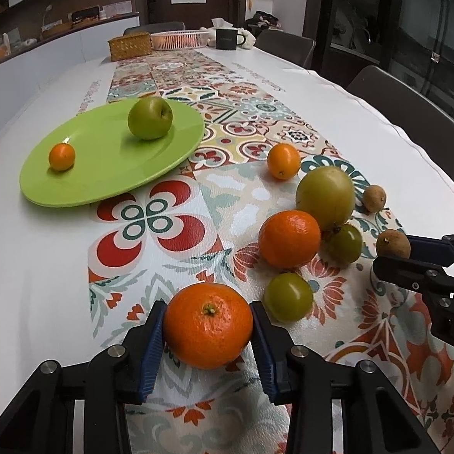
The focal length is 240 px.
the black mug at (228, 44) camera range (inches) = 25.8
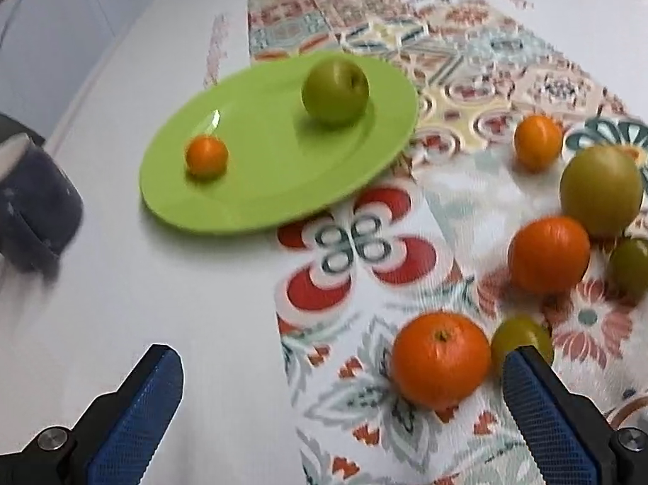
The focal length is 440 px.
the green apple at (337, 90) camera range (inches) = 11.4
